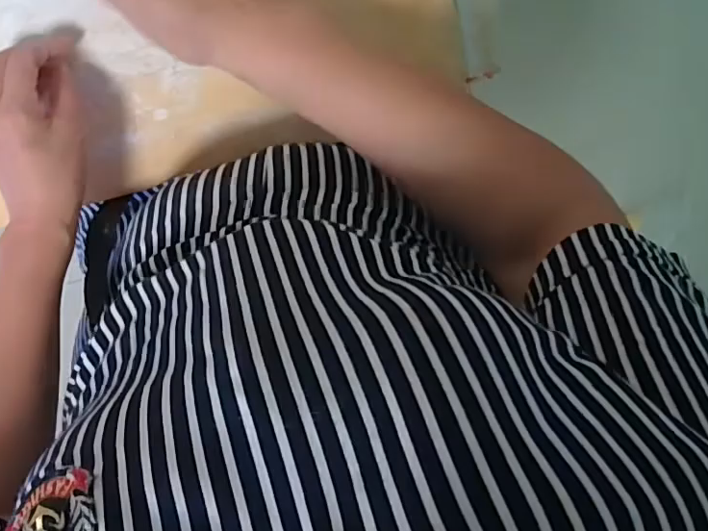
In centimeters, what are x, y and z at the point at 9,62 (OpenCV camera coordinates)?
(-22.0, -13.8, 32.5)

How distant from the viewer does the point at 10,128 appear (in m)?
0.318

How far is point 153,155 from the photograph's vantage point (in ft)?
1.445

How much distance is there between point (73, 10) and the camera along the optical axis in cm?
36.6

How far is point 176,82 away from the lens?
1.383 ft

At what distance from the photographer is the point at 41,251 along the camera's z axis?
13.54 inches

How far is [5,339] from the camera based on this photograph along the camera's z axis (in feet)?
1.072

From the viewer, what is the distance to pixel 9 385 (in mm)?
316

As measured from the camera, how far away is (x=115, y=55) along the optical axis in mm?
396

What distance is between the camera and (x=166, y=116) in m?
0.429
